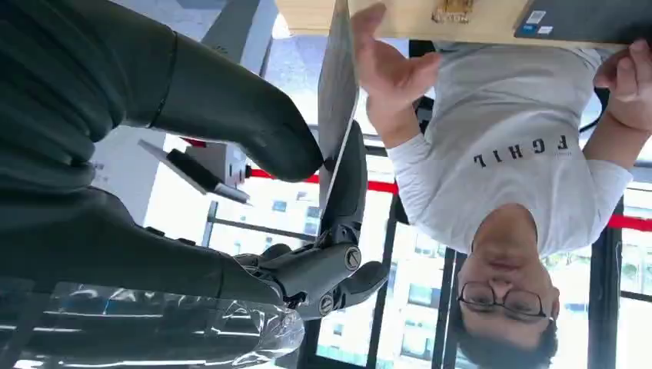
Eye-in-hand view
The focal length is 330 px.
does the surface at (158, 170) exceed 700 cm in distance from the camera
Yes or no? No
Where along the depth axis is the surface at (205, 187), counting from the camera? 105.7 cm
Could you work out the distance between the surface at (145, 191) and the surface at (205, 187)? 218.8 cm
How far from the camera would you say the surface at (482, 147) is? 76.3 cm
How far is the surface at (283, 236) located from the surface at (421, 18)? 338.5 cm
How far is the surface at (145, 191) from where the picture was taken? 289.0 cm
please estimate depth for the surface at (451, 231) 77.6 cm
